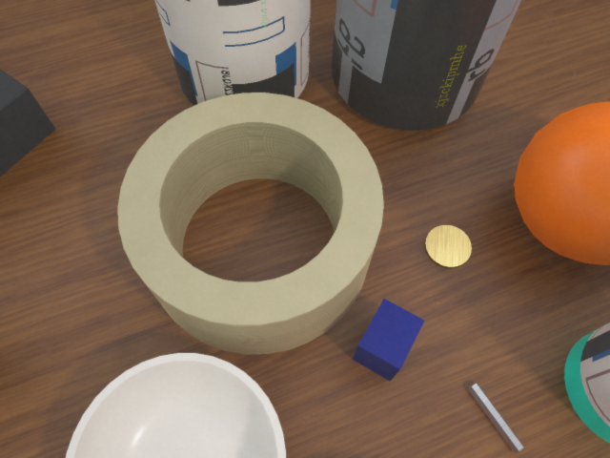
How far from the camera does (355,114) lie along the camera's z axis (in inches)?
11.68

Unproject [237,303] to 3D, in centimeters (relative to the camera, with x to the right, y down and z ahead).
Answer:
(-2.5, 2.8, 19.7)

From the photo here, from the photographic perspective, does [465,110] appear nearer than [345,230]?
No

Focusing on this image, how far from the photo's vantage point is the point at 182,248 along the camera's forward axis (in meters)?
0.258

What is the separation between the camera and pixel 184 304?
19.7 centimetres

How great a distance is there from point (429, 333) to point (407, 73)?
0.400ft

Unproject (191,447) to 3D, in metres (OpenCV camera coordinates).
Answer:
(-0.047, 0.090, 0.215)

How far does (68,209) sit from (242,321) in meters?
0.131

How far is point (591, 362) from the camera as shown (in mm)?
212

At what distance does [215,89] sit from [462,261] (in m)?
0.150

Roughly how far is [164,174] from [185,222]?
1.71 inches

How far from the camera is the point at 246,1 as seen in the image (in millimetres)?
217

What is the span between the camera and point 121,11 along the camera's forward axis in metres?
0.330

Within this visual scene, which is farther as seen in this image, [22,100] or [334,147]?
[22,100]

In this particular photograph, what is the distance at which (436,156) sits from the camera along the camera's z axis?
0.933 ft

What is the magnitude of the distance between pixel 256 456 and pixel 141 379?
56mm

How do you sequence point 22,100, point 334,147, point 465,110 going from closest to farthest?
point 334,147 < point 22,100 < point 465,110

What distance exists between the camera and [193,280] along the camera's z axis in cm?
20.1

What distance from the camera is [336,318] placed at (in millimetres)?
235

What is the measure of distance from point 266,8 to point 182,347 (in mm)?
154

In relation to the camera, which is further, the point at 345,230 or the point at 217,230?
the point at 217,230

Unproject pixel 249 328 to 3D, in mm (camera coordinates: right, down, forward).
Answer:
(-21, 38, 198)

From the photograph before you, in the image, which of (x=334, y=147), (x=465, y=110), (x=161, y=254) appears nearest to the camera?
(x=161, y=254)
